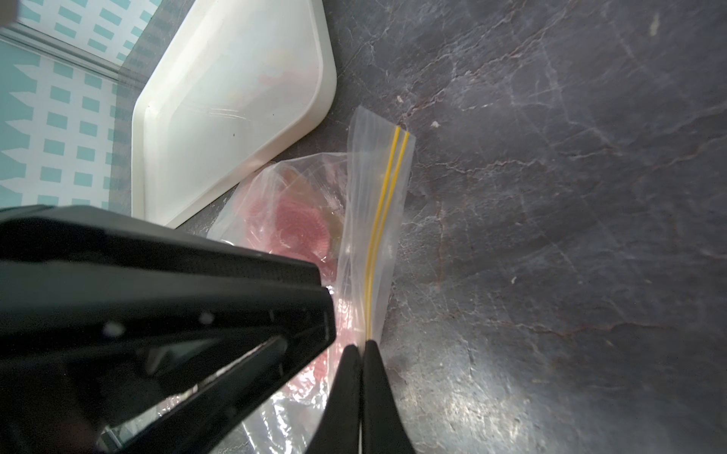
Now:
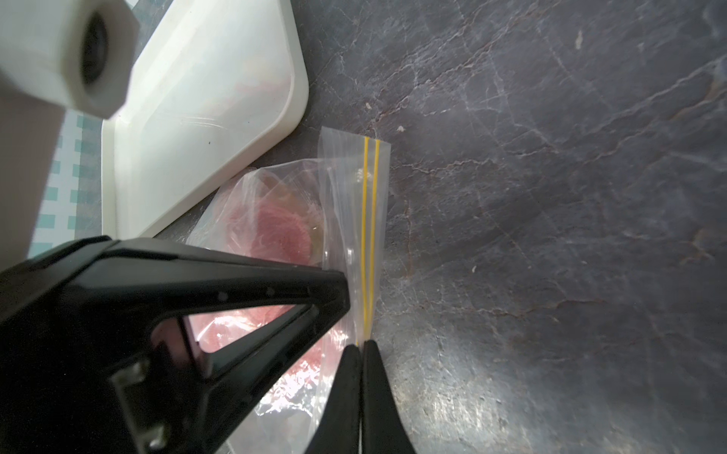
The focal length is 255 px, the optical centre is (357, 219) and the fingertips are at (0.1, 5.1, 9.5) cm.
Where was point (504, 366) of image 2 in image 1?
[545, 388]
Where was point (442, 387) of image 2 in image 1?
[472, 403]
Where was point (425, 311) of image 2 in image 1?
[456, 321]
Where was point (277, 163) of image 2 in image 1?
[297, 156]
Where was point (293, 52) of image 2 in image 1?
[321, 41]
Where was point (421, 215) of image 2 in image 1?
[455, 218]
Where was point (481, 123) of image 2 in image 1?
[528, 120]
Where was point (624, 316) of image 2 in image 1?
[697, 346]
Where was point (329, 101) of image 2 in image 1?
[357, 94]
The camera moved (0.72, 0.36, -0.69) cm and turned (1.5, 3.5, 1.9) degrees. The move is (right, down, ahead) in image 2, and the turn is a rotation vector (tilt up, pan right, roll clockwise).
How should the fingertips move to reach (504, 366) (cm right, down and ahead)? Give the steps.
Match in image 1: (545, 388)
Lens distortion: small
Corrected for the turn = (545, 388) rotated by (-1.5, -3.5, -1.9) degrees = (530, 384)
Disparity in x = 530 - 504 = 26 px
Pixels from centre = 530 - 357 = 173 px
Depth = (focal length · move right - pixels from centre · move ahead) / disparity = (255 · 0.72 - 173 · (-0.69)) / 26 = (183.6 - (-119.37)) / 26 = 302.97 / 26 = 11.7 cm
Right of the camera ≈ 6.8 cm
Down from the camera ≈ 6.3 cm
From the fingertips = (right, down, depth) - fingertips = (6.8, 6.3, 11.7) - (0.1, 5.1, 9.5) = (6.7, 1.2, 2.2) cm
Would closing now pinch that exact spot? no
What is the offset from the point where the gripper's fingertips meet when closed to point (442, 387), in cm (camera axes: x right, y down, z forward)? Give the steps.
Match in image 1: (472, 403)
Lens distortion: small
Corrected for the turn = (472, 403) rotated by (-1.5, -3.5, -1.9) degrees = (462, 405)
Disparity in x = 462 - 442 = 20 px
Pixels from centre = 462 - 357 = 105 px
Depth = (focal length · move right - pixels from centre · move ahead) / disparity = (255 · 0.72 - 105 · (-0.69)) / 20 = (183.6 - (-72.45)) / 20 = 256.05 / 20 = 12.8 cm
Right of the camera ≈ 4.3 cm
Down from the camera ≈ 7.9 cm
From the fingertips = (right, down, depth) - fingertips = (4.3, 7.9, 12.8) - (0.1, 5.1, 9.5) = (4.2, 2.8, 3.3) cm
Would closing now pinch that exact spot? no
